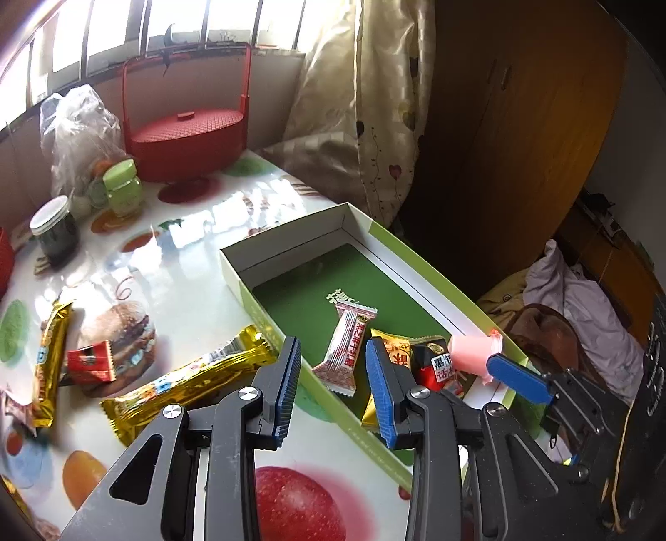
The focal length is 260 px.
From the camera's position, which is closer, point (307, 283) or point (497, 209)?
point (307, 283)

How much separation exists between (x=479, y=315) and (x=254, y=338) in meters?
0.190

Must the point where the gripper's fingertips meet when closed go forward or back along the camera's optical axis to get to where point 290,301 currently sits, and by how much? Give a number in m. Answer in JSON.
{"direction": "forward", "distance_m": 0.085}

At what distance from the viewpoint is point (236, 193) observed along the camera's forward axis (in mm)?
320

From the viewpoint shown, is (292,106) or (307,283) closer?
(307,283)

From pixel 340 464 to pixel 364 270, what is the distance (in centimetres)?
17.8

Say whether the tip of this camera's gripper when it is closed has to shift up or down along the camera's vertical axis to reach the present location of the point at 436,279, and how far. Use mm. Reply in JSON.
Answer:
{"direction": "up", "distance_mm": 35}

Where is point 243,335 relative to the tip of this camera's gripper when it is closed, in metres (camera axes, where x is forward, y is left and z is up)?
(0.043, 0.062, -0.005)

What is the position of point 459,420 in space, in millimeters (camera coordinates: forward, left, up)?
(67, -42, -46)

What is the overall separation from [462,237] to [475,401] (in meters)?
0.813

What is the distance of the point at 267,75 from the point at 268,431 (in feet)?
2.432

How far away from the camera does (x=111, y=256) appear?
21.0 centimetres

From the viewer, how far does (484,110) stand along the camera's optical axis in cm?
56.6

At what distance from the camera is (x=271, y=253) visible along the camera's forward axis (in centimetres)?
23.9

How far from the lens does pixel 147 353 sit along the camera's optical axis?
6.24 inches

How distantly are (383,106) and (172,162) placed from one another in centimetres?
49.6

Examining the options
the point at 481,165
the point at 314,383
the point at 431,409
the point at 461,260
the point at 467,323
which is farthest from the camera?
the point at 461,260

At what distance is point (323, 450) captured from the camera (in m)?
0.142

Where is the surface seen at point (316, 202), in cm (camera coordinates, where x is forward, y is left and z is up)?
(32.9, 1.9, 10.3)

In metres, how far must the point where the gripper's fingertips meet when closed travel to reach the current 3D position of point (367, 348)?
0.023

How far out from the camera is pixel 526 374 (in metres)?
0.127

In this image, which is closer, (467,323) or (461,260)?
(467,323)

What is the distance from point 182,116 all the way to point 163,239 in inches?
10.27

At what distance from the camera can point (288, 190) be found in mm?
339

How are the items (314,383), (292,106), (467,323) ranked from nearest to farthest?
1. (314,383)
2. (467,323)
3. (292,106)

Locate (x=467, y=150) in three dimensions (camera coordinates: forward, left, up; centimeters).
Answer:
(68.0, -45.1, 42.8)

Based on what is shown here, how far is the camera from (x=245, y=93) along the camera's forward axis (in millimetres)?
363
